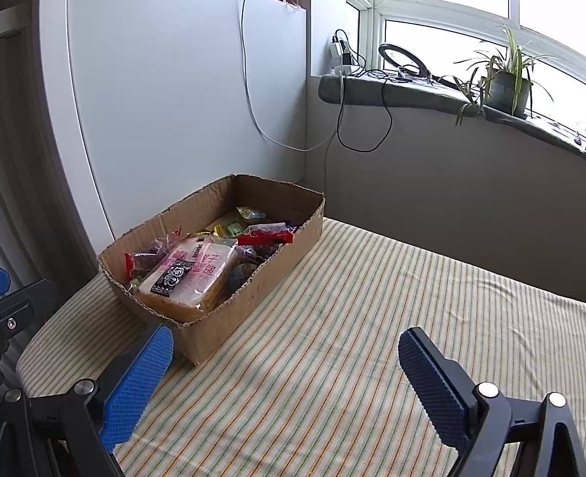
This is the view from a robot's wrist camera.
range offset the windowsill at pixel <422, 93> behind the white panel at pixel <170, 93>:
223 millimetres.
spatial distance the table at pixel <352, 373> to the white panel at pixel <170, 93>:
437 millimetres.
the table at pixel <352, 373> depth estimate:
239 millimetres.
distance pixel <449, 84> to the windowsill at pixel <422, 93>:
628 millimetres.
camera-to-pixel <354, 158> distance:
756 millimetres.
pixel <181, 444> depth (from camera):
172 millimetres.
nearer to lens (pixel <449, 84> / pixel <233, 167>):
Pixel <233, 167>.
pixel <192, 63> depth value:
379 millimetres.
